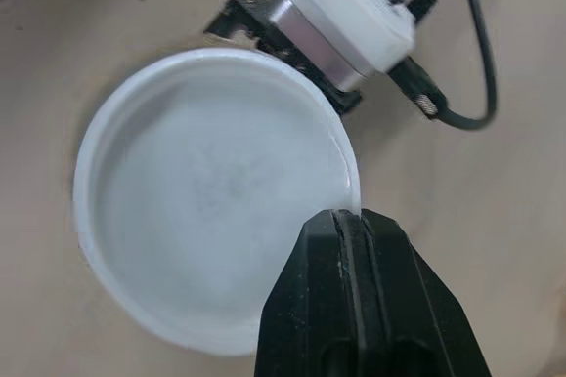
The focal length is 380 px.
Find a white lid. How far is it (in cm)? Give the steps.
Pixel: (209, 156)
Endpoints: (121, 303), (296, 71)
Apparent size = sqrt((296 - 121)**2 + (303 - 71)**2) = 291 px
Actual size ~ 7.0 cm
Depth = focal length * actual size / apparent size = 380 * 7.0 / 291 = 9.1 cm
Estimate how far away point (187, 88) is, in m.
0.092
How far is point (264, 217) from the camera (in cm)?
10.5
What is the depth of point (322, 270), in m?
0.067
